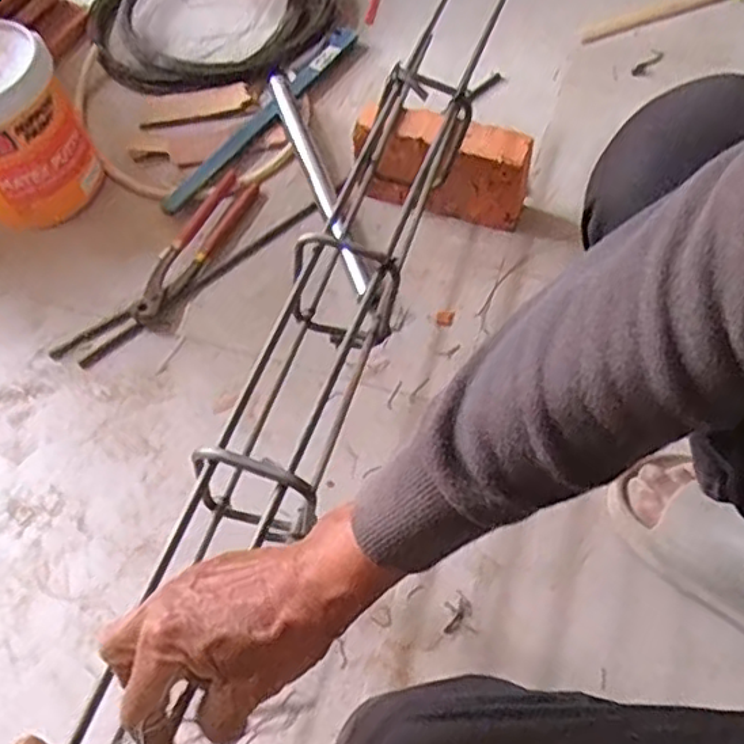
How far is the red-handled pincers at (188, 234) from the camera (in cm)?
85.2
